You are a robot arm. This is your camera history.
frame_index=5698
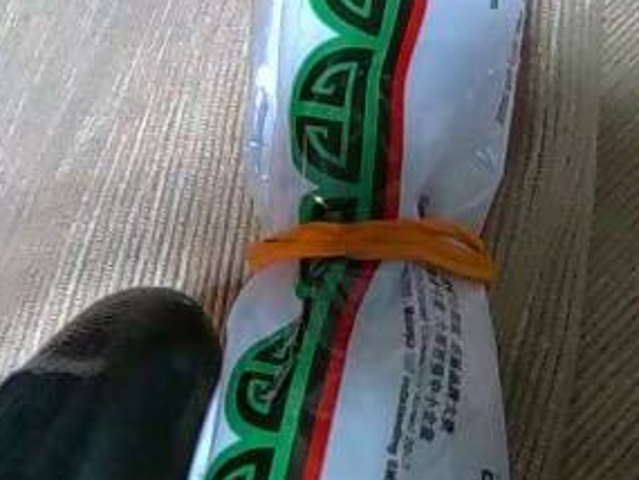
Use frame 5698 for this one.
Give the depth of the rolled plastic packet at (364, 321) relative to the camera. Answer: It's about 8.5 centimetres away.
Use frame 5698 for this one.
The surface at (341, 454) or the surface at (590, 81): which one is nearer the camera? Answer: Should be the surface at (341, 454).
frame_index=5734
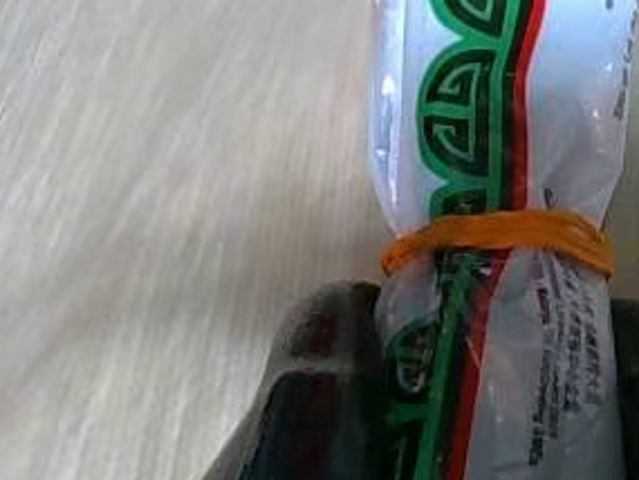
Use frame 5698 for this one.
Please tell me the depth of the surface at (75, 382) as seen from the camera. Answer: The camera is 7.8 centimetres from the surface at (75, 382).
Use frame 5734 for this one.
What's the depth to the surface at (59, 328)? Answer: The surface at (59, 328) sits about 14.4 centimetres away.
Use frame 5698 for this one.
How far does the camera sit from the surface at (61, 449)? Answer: Around 7.0 centimetres.
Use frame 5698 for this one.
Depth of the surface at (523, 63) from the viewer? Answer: About 10.5 centimetres.
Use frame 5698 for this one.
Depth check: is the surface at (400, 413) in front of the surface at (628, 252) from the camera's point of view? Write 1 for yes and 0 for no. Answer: 1
